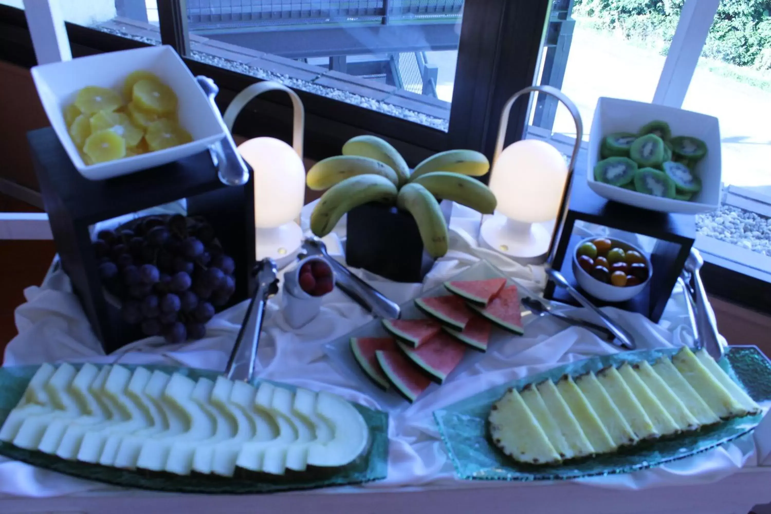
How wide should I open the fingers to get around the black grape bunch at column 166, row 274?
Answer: roughly 0.5 feet
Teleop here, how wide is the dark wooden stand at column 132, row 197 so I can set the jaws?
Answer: roughly 0.9 feet
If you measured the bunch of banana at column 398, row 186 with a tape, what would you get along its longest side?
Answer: roughly 0.9 feet
